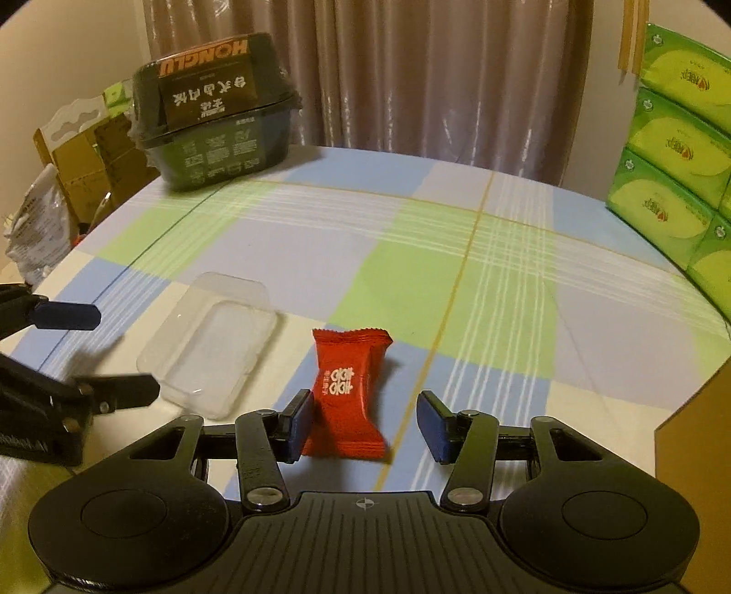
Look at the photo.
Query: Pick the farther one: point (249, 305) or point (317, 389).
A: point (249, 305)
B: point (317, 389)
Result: A
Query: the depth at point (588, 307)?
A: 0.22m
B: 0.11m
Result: A
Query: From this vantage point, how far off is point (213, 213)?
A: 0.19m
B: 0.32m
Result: B
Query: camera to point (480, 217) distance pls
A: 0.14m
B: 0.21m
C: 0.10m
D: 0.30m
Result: D
